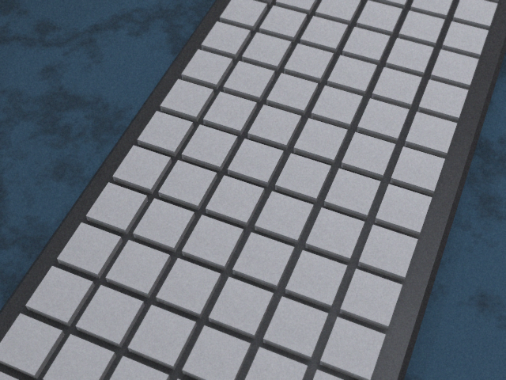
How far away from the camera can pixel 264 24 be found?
1.010ft

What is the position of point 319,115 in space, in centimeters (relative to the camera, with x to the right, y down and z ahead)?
(2.6, -2.9, 27.6)

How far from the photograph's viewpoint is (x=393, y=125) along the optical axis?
0.894ft

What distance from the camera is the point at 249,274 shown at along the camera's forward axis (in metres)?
0.23

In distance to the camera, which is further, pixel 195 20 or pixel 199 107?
pixel 195 20

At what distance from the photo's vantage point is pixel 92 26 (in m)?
0.34

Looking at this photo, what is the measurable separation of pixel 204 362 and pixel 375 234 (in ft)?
0.24

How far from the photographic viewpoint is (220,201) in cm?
25.3

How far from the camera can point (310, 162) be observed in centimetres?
26.3

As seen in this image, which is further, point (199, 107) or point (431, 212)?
point (199, 107)

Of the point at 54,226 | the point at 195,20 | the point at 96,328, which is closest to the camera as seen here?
the point at 96,328

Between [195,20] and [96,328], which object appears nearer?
[96,328]

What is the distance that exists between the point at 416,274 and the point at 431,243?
1.4 centimetres

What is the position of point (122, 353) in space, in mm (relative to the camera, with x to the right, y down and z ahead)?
(-41, 52, 223)

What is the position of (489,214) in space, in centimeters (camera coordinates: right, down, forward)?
(9.0, 0.9, 26.8)

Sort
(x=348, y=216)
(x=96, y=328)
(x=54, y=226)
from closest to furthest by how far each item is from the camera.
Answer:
(x=96, y=328) → (x=348, y=216) → (x=54, y=226)

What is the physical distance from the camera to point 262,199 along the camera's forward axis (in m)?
0.26

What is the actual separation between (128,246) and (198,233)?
2.4 cm

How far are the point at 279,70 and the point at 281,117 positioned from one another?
29 mm

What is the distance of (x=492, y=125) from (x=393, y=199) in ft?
0.24

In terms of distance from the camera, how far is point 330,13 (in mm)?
311

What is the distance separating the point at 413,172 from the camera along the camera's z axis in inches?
10.19

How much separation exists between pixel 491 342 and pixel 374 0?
0.16 meters
